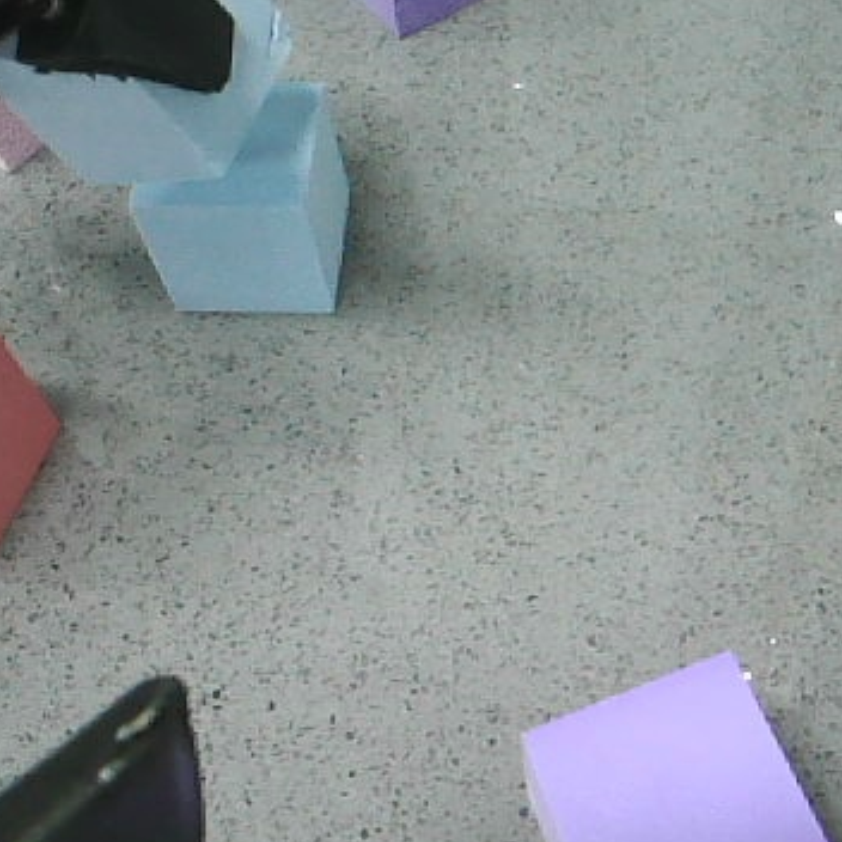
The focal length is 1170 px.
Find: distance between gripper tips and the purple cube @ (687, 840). Distance is 19.0 centimetres.
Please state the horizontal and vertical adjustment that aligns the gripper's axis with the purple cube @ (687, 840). The gripper should go 3.0 centimetres right and 12.6 centimetres down.
